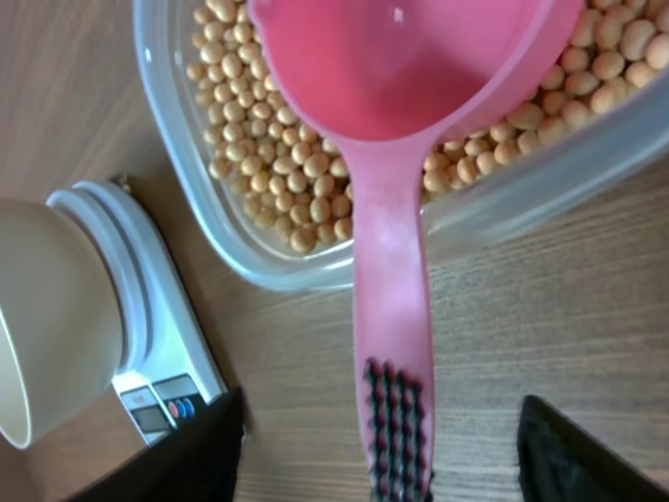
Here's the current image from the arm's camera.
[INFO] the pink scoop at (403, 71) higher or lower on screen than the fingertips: higher
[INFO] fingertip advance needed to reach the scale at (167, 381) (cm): 18.1
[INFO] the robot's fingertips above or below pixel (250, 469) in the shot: above
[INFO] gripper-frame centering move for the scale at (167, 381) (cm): left: 15.4; down: 14.8
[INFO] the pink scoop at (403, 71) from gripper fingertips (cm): 8.9
